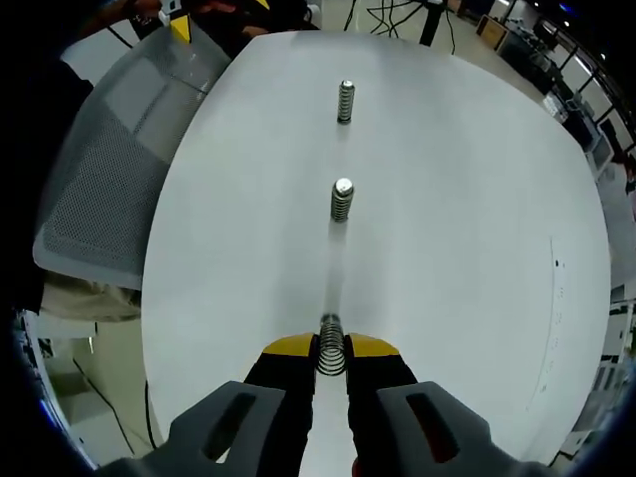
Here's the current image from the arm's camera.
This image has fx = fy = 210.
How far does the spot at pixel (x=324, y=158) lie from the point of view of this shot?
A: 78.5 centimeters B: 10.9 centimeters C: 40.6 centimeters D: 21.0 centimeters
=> D
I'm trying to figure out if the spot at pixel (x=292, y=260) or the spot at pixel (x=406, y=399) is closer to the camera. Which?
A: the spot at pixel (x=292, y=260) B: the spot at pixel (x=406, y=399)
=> B
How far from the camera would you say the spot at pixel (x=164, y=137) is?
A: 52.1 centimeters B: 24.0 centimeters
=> B
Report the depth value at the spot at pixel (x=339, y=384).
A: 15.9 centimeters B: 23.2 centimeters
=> A
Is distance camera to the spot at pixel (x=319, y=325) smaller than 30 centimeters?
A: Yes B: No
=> A
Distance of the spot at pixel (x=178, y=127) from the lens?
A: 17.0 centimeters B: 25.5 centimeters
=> B
